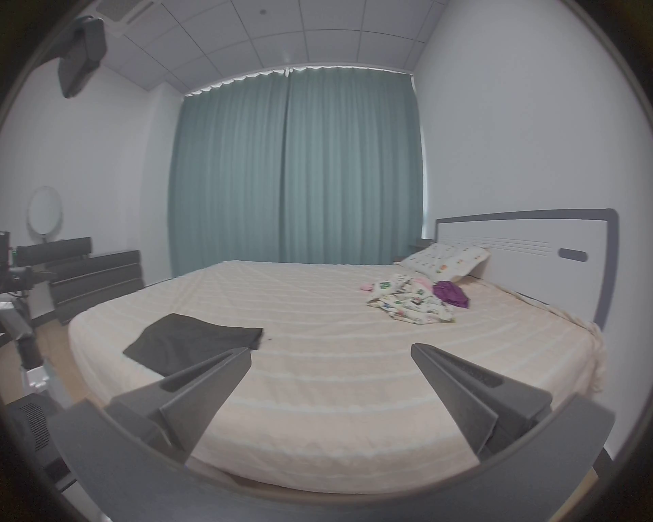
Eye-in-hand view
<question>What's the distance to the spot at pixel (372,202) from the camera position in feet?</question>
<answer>6.0 ft</answer>
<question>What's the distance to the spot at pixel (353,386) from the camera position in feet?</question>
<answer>1.0 ft</answer>
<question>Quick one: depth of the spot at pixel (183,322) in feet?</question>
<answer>1.3 ft</answer>
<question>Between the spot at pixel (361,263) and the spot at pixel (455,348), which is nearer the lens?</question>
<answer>The spot at pixel (455,348)</answer>
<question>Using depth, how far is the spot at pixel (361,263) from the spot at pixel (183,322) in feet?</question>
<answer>5.7 ft</answer>
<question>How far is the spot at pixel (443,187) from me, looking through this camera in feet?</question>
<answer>4.5 ft</answer>
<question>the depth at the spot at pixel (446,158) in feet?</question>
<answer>4.2 ft</answer>
